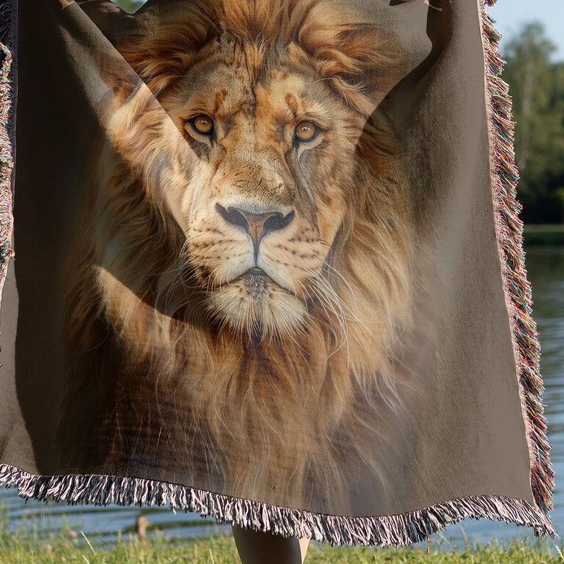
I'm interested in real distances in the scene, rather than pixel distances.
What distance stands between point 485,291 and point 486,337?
0.13 m

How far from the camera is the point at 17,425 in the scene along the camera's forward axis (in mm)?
3351

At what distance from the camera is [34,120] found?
347 cm

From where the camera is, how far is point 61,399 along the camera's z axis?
129 inches

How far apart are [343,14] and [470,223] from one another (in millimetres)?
685

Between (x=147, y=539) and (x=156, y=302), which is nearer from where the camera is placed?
(x=156, y=302)

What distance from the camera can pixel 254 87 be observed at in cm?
323

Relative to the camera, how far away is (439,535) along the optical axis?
6.39 m

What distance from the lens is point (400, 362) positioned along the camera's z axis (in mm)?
3280

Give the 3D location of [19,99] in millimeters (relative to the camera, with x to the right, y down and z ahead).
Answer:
(-764, -529, 3509)

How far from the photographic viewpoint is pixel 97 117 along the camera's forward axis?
3.31m

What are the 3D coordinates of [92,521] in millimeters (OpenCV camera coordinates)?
(-1340, 1694, 8696)

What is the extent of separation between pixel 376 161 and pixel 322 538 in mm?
1014

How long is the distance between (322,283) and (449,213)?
43 centimetres

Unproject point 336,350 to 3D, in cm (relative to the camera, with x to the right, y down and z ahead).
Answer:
(14, 18, 322)

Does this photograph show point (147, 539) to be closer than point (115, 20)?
No

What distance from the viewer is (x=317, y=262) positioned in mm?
3258

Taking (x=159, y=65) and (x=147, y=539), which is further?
(x=147, y=539)

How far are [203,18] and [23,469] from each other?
4.25 feet

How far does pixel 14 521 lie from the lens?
8.78 metres

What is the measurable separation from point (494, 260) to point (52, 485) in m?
1.36
